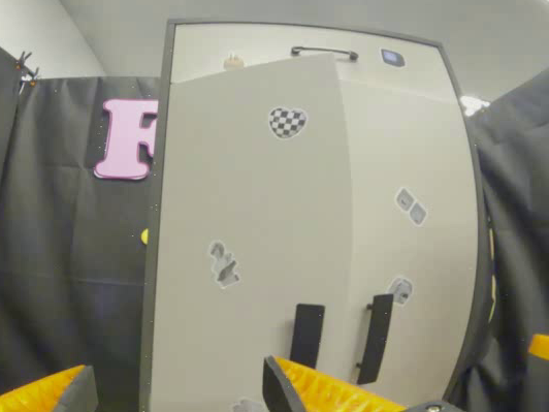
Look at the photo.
What's the depth to point (380, 231)? Answer: It's roughly 49.3 cm from the lens.
What's the depth to point (62, 361)? Answer: It's roughly 79.2 cm from the lens.
What's the depth to point (247, 158)? Answer: It's roughly 45.0 cm from the lens.
